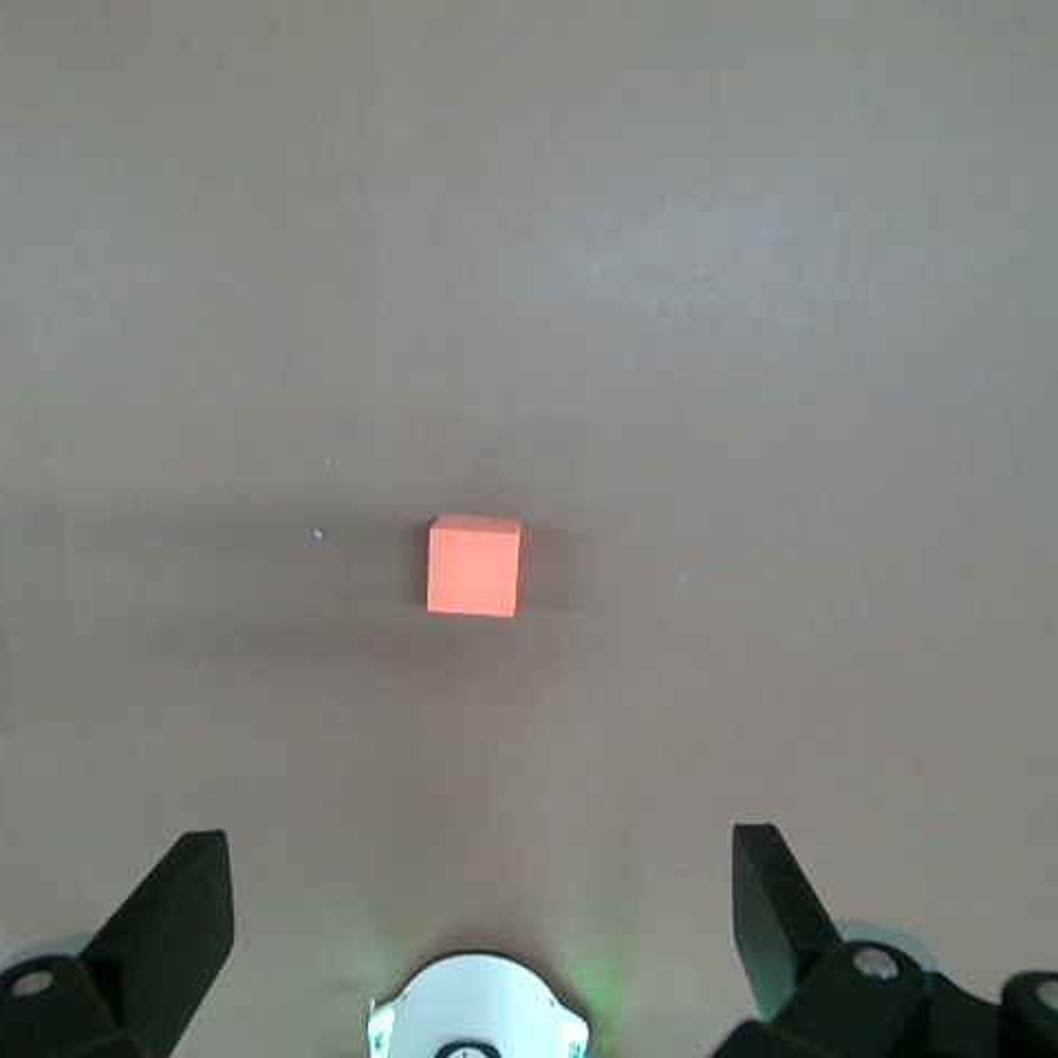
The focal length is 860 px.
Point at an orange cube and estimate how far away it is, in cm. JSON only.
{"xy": [472, 549], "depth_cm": 59.7}
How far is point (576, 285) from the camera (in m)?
0.62
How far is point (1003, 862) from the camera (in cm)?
70.1
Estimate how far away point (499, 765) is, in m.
0.69
